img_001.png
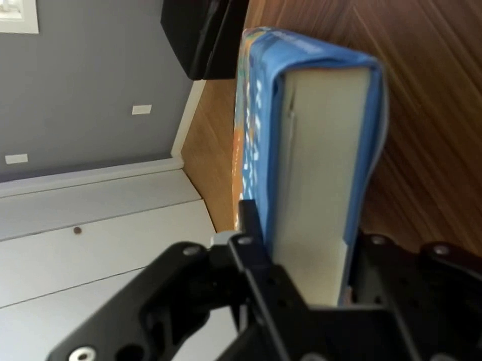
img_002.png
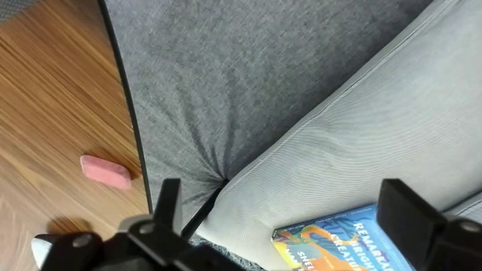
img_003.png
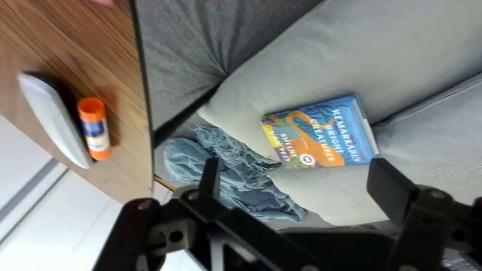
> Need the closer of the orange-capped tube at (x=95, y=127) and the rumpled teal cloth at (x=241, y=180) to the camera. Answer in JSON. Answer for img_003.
{"estimate": "orange-capped tube"}
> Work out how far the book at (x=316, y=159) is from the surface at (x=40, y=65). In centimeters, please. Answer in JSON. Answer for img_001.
{"estimate_cm": 240.5}
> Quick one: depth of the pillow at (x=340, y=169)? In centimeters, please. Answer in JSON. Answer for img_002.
{"estimate_cm": 64.8}
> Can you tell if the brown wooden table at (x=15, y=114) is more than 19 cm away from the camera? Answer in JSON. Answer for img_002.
{"estimate": true}
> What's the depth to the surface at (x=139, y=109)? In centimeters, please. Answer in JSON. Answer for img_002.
{"estimate_cm": 91.7}
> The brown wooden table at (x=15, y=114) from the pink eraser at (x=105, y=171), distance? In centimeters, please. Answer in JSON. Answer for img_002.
{"estimate_cm": 10.3}
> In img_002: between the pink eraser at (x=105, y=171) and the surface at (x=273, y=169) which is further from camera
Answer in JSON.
{"estimate": "surface at (x=273, y=169)"}
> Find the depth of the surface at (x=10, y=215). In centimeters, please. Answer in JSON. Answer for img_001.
{"estimate_cm": 263.0}
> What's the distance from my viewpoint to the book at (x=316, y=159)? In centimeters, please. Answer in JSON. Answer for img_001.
{"estimate_cm": 12.2}
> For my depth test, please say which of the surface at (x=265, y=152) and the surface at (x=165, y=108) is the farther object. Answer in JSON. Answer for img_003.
{"estimate": "surface at (x=165, y=108)"}
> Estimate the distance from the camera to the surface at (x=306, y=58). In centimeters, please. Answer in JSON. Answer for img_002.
{"estimate_cm": 74.3}
